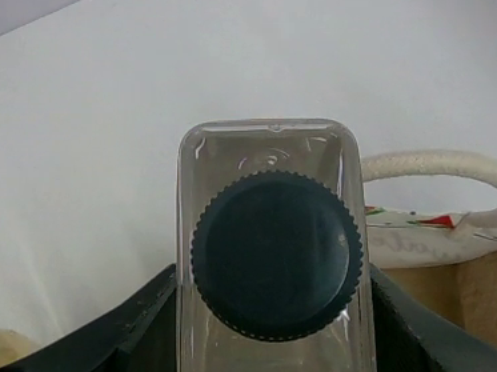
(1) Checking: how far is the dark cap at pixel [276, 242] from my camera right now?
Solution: The depth is 4.1 in.
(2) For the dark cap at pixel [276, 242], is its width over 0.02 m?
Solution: Yep.
